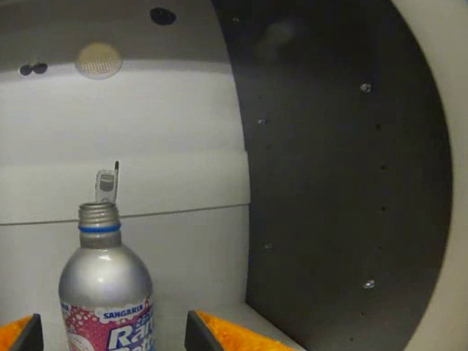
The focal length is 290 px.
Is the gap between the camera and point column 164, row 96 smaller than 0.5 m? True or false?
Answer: True.
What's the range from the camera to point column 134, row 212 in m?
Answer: Somewhere near 0.325 m.
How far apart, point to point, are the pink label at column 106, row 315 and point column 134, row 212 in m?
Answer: Just about 0.203 m.
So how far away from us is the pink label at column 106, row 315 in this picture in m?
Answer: Approximately 0.133 m.
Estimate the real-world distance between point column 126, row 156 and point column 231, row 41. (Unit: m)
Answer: approx 0.237 m
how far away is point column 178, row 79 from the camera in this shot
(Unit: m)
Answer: The camera is 0.359 m from point column 178, row 79.
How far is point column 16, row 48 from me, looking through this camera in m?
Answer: Roughly 0.262 m.
